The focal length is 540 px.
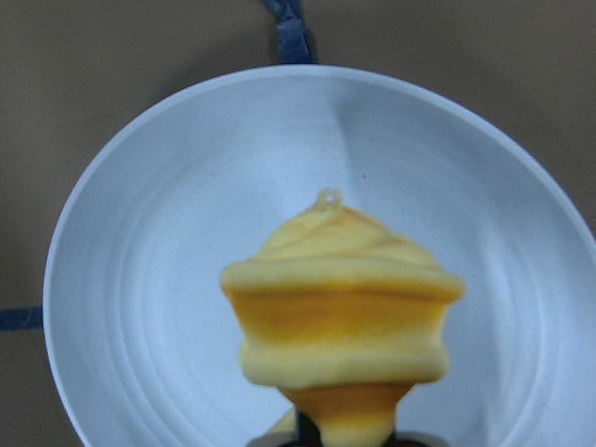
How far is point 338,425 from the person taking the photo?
115mm

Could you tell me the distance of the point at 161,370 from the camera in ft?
0.755

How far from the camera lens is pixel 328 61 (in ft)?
0.609

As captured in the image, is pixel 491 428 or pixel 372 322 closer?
pixel 372 322

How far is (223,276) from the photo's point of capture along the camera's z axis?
123 millimetres

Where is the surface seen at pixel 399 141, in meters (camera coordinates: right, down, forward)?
(0.034, -0.028, 0.181)

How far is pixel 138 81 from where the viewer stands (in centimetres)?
20.2

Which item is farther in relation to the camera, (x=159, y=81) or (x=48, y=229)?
(x=48, y=229)

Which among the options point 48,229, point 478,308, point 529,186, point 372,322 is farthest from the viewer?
point 48,229

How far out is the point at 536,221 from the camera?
0.178 metres

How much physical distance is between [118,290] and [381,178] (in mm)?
113

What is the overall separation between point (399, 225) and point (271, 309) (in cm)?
9.2

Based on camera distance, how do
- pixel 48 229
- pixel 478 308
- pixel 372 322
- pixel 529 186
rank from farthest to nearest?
pixel 48 229 > pixel 478 308 > pixel 529 186 > pixel 372 322

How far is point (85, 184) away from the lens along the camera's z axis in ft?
0.603

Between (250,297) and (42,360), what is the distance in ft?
0.579

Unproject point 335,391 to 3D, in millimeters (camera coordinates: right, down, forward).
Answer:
(8, 35, 114)

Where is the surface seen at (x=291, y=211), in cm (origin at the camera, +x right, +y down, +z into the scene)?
(-0.2, -0.5, 19.9)

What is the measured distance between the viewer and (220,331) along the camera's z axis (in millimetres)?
222

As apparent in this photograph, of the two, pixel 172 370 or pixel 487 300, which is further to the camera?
pixel 172 370

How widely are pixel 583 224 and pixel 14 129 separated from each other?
0.703ft

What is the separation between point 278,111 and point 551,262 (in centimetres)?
10.4

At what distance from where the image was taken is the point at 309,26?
0.603ft

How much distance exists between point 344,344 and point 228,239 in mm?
105
